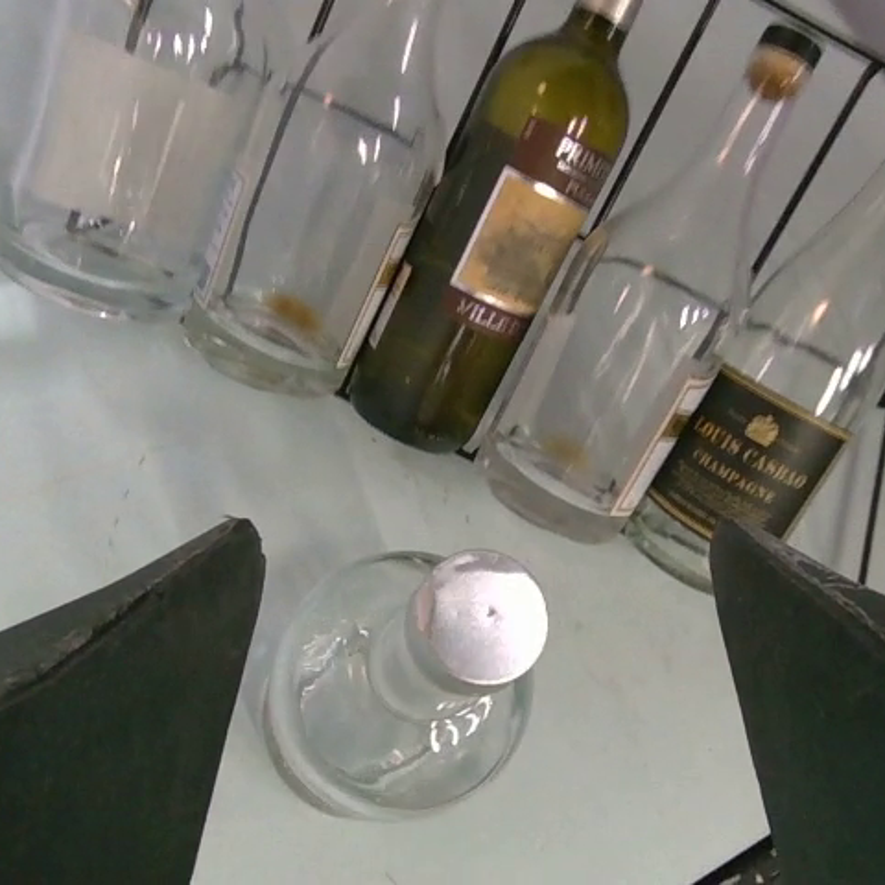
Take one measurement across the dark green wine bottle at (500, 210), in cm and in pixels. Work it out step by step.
Real size ~ 7.1 cm
Edges: (441, 181), (571, 246)
Size in pixels = sqrt((571 - 441)**2 + (246 - 181)**2) = 145 px
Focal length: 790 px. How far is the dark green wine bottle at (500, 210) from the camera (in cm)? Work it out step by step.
Distance = focal length * real size / size in pixels = 790 * 7.1 / 145 = 38.7 cm
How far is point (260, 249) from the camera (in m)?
0.375
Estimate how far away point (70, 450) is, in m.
0.402
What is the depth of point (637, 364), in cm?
36.9
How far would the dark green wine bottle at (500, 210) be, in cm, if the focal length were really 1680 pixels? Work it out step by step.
Distance = focal length * real size / size in pixels = 1680 * 7.1 / 145 = 82.3 cm
